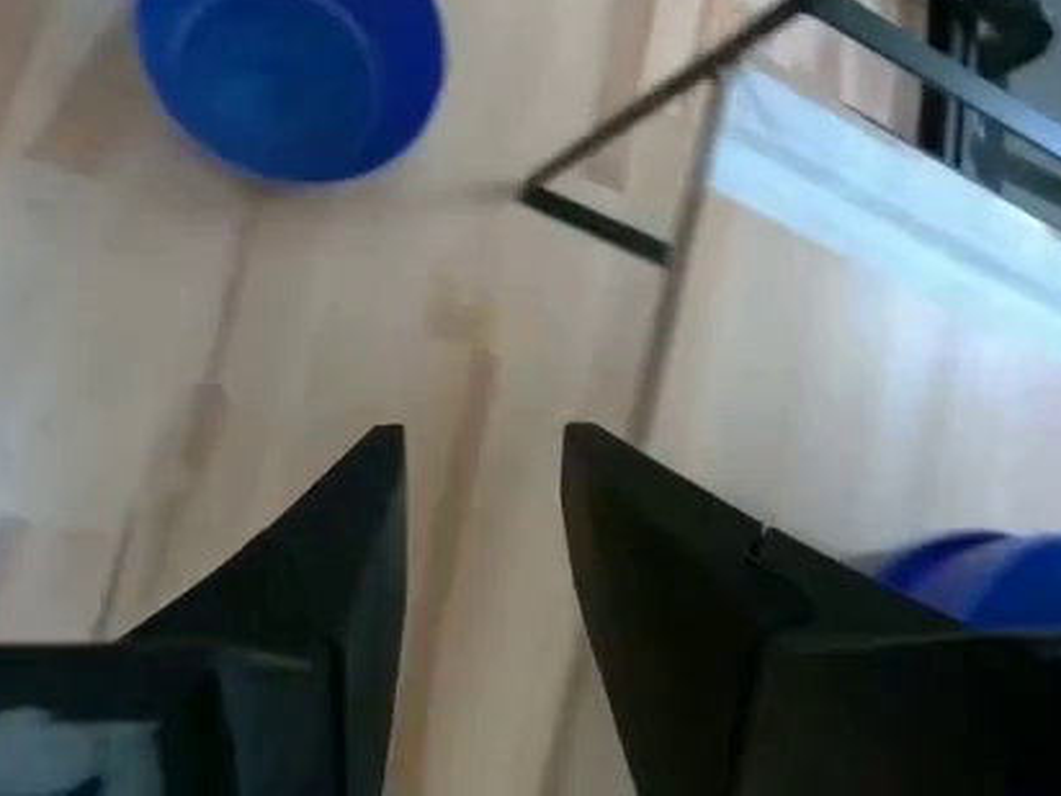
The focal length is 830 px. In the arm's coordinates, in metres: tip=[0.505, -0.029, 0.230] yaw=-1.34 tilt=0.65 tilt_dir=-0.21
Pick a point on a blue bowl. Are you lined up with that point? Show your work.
Blue bowl: at (287, 14)
Spot straight below the gripper: (266, 503)
Offset right in the picture ≈ -0.002 m
Offset up in the picture ≈ 0.208 m
Picture right, in the arm's axes = (cos(yaw), sin(yaw)) = (cos(-1.34), sin(-1.34)) = (0.229, -0.973)
Picture up, in the arm's axes = (-sin(yaw), cos(yaw)) = (0.973, 0.229)
Move = offset right * picture right + offset up * picture up = -0.002 * (0.229, -0.973) + 0.208 * (0.973, 0.229) = (0.202, 0.050) m
Goal = tip + move = (0.505, -0.029) + (0.202, 0.050) = (0.707, 0.021) m
Length of the move = sqrt(0.202^2 + 0.050^2) = 0.208 m
Lined up (within 0.02 m)? 0.208 >= 0.02, so no
